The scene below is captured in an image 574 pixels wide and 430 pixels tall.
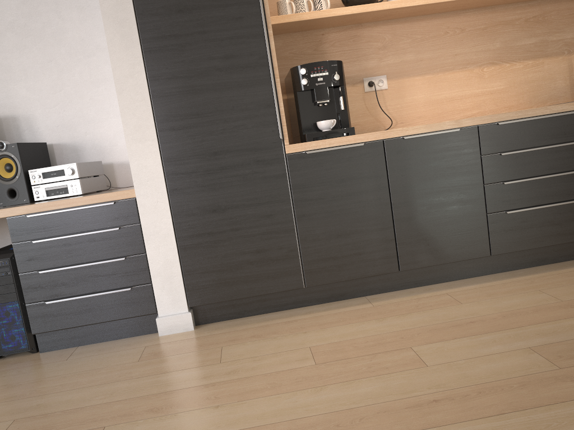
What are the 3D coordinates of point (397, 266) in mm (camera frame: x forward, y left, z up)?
(2589, -574, -270)

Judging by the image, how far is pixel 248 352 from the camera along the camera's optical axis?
2121 mm

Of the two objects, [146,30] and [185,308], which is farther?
[185,308]

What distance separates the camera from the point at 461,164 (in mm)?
2558

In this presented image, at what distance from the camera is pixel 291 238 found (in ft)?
8.27

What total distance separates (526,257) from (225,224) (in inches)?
64.2

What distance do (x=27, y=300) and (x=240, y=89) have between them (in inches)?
57.8

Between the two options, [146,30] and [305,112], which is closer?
[146,30]

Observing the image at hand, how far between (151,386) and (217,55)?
1.52m

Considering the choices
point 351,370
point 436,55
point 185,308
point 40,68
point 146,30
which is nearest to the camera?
point 351,370

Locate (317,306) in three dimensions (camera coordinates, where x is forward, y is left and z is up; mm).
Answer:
(2594, -159, -478)

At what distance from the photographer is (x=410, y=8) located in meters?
2.83

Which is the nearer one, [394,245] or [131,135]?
[131,135]

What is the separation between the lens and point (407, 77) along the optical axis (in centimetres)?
308

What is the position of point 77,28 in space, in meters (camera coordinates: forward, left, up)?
(2.87, 1.21, 1.08)

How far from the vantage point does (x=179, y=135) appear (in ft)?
7.92

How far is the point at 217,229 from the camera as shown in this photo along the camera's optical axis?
2.48 metres

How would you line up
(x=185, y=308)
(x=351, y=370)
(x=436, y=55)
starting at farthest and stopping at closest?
(x=436, y=55)
(x=185, y=308)
(x=351, y=370)

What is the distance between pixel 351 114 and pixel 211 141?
1.03 meters

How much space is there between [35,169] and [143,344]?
1108 mm

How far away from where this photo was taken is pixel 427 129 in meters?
2.52

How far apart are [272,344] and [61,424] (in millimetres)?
862

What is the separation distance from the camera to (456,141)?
254 centimetres
